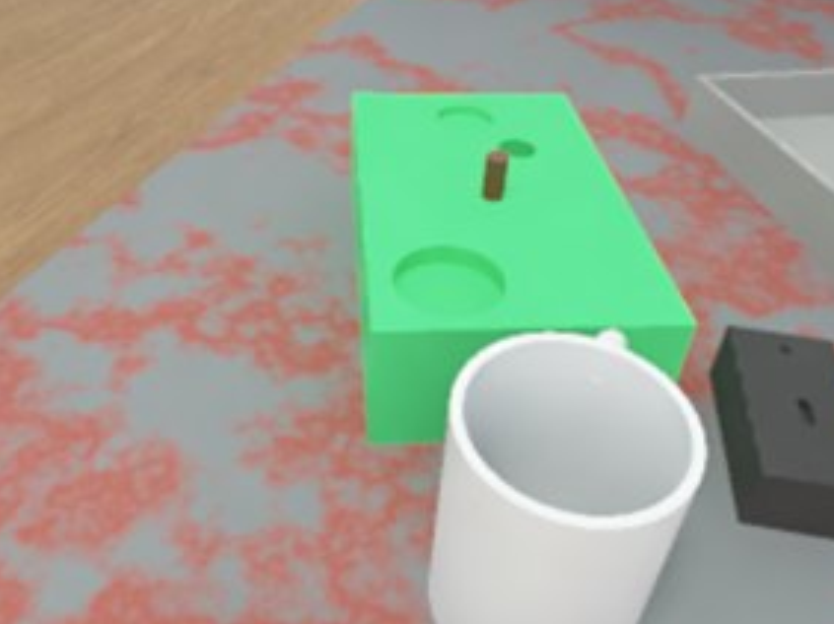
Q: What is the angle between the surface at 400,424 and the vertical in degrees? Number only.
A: 0
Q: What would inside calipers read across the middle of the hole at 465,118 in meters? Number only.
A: 0.030
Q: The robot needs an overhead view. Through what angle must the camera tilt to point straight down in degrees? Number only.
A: 49
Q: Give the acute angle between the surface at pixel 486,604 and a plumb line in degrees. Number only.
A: 0
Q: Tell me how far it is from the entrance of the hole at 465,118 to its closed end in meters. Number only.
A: 0.005
